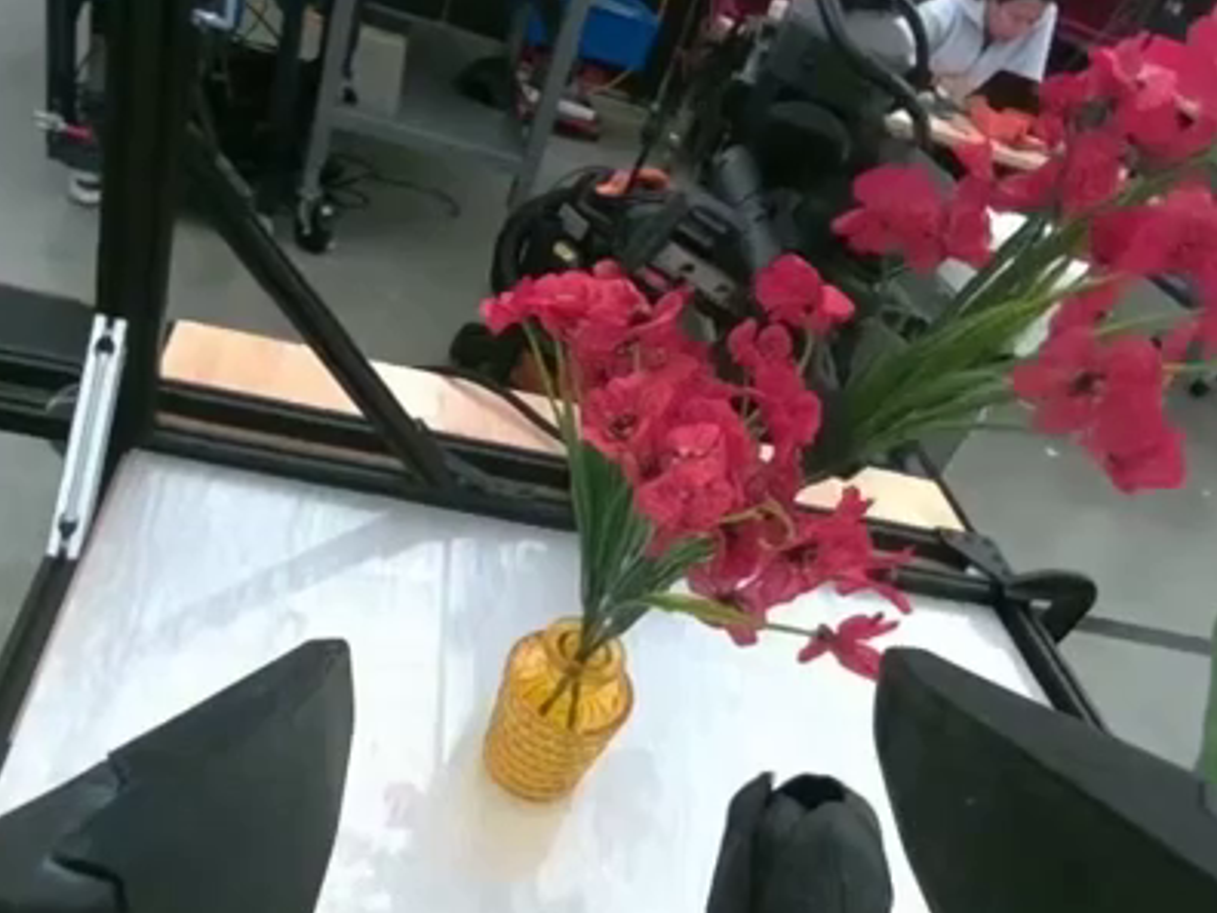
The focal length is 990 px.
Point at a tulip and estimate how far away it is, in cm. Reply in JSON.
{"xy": [800, 899], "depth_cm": 17.8}
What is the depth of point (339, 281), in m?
2.699
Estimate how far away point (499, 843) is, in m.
0.538
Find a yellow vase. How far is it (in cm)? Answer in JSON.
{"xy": [560, 702], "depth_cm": 52.5}
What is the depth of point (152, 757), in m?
0.073
